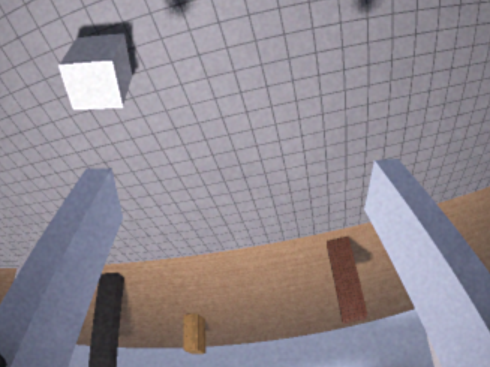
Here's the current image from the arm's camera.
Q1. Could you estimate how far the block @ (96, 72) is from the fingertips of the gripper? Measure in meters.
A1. Around 0.113 m

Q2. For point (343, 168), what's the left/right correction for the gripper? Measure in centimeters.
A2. 10.0 cm to the right

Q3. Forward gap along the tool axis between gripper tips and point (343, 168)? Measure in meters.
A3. Around 0.157 m

